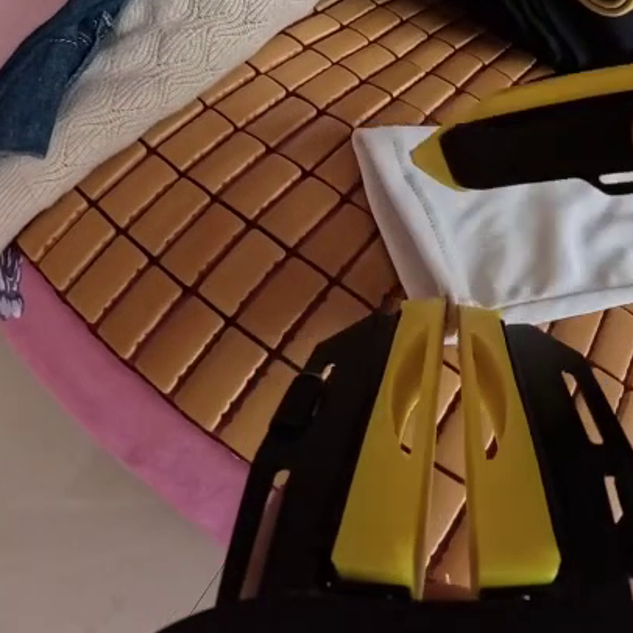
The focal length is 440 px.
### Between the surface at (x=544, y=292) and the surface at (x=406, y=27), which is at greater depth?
The surface at (x=406, y=27) is farther.

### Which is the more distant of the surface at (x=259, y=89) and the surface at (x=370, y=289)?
The surface at (x=259, y=89), I'd say.

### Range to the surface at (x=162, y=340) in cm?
21.1 cm from the camera.

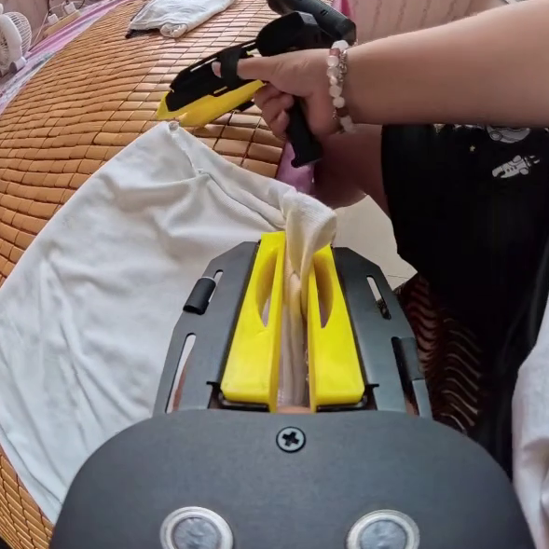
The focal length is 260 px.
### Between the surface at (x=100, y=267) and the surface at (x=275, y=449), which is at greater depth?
The surface at (x=100, y=267) is farther.

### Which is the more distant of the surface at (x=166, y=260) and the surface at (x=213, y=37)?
The surface at (x=213, y=37), I'd say.

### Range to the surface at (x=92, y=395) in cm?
23.5 cm from the camera.

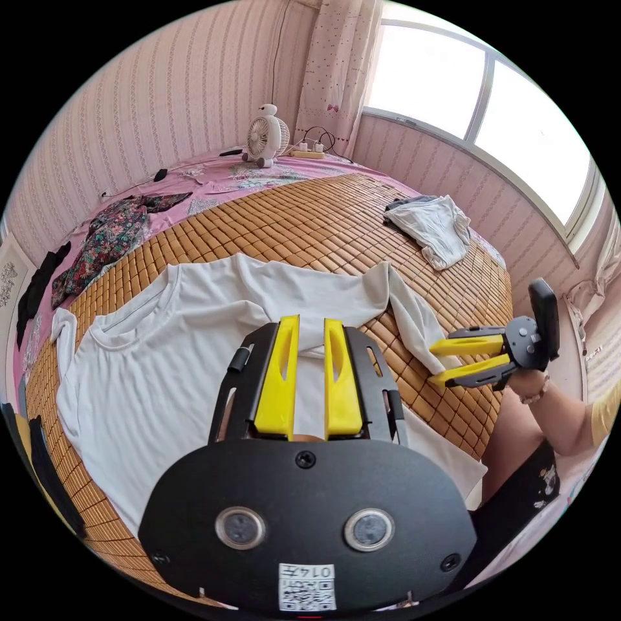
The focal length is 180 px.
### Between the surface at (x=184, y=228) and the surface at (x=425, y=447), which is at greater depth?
The surface at (x=184, y=228) is farther.

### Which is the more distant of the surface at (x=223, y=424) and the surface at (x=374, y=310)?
The surface at (x=374, y=310), I'd say.

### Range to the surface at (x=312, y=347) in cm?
27.2 cm from the camera.

